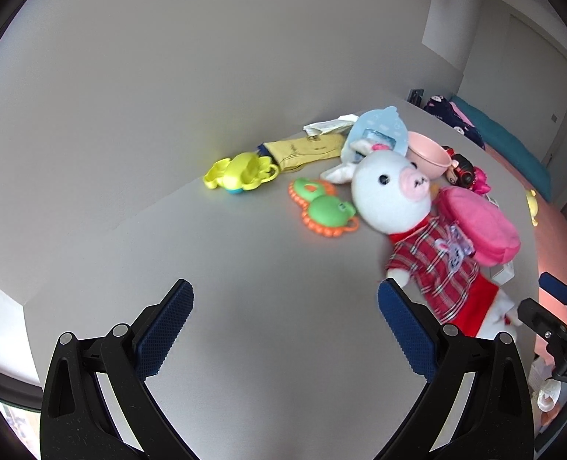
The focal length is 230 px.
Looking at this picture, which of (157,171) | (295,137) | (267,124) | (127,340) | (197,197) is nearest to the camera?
(127,340)

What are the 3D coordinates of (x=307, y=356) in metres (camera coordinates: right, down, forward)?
(0.018, 0.094, 0.150)

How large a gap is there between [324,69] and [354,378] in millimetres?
386

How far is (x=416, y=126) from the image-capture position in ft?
1.44

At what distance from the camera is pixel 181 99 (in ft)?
0.59

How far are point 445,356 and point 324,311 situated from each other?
0.13 metres

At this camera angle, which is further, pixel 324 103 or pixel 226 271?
pixel 324 103

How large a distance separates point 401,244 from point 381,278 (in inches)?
1.44

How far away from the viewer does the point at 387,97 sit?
483 millimetres

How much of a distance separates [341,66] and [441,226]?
299 millimetres

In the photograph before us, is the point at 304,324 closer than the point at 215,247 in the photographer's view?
Yes

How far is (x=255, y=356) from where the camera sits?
0.15 meters

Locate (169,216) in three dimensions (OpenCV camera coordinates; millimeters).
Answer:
(-121, -14, 219)

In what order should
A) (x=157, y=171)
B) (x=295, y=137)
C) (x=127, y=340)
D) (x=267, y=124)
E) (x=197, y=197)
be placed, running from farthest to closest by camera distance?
(x=295, y=137), (x=267, y=124), (x=197, y=197), (x=157, y=171), (x=127, y=340)

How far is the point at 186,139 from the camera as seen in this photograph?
0.21 m

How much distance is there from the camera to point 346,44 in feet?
0.88

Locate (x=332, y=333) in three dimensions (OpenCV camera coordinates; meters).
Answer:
(0.038, 0.081, 0.162)

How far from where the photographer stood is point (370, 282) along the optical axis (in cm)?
19.2

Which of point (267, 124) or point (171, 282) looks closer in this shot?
point (171, 282)

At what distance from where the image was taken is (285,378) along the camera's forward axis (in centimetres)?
13.9

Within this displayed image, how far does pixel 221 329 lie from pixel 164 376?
0.204ft

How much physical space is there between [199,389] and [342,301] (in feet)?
0.44

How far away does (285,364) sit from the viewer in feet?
0.48
